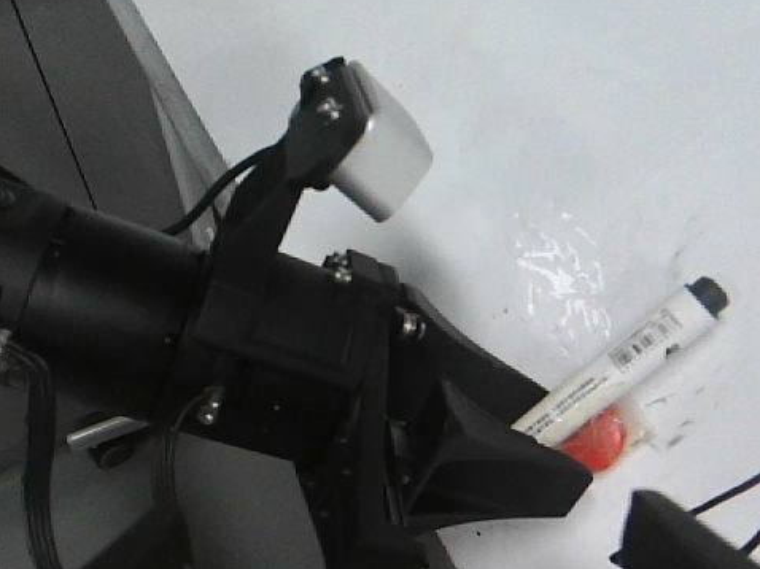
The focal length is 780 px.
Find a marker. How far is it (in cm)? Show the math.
Location: (692, 310)
Opposite edges: (611, 350), (638, 383)
Size in pixels = √((638 − 611)² + (383 − 350)²) = 43 px
Actual size ≈ 1.5 cm
Depth = focal length × actual size ÷ size in pixels = 780 × 1.5 ÷ 43 = 27.2 cm
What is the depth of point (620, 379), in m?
0.268
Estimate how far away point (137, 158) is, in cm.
95.9
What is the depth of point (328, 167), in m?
0.193
